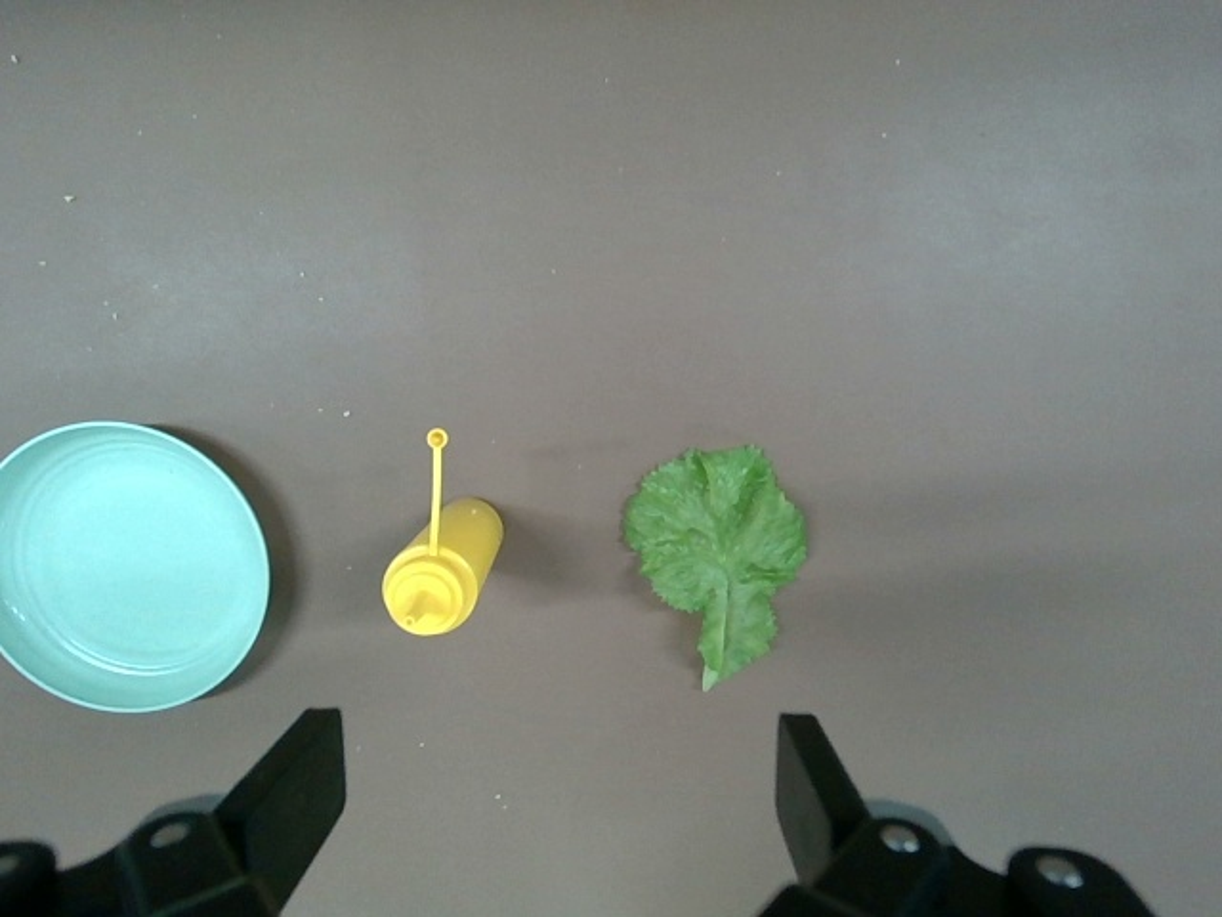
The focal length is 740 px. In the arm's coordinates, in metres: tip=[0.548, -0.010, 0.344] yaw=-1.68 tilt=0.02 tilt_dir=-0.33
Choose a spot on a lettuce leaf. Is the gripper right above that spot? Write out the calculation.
Lettuce leaf: at (715, 530)
Where the gripper would land: (593, 498)
Offset right in the image: about 0.081 m
Offset up in the image: about -0.020 m
Image right, in the arm's axes = (cos(yaw), sin(yaw)) = (cos(-1.68), sin(-1.68)) = (-0.109, -0.994)
Image up, in the arm's axes = (-sin(yaw), cos(yaw)) = (0.994, -0.109)
Move = offset right * image right + offset up * image up = 0.081 * (-0.109, -0.994) + (-0.020) * (0.994, -0.109) = (-0.029, -0.078) m
Target = tip + move = (0.548, -0.010) + (-0.029, -0.078) = (0.519, -0.088) m
Distance to move = sqrt((-0.029)^2 + (-0.078)^2) = 0.083 m
Lined up (within 0.02 m)? 0.083 >= 0.02, so no
